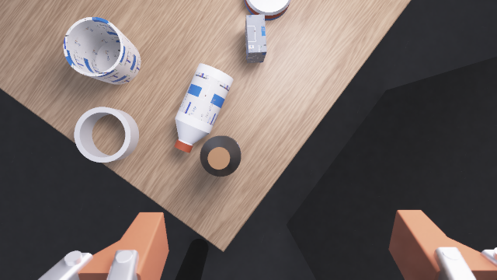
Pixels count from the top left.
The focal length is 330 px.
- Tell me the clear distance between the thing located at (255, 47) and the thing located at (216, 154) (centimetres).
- 13.8 cm
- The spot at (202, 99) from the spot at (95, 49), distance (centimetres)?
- 22.1 cm
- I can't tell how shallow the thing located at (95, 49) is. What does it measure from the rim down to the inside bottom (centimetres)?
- 9.8 cm
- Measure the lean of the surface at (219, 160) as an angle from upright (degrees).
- 90 deg
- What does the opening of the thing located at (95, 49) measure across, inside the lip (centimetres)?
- 8.1 cm
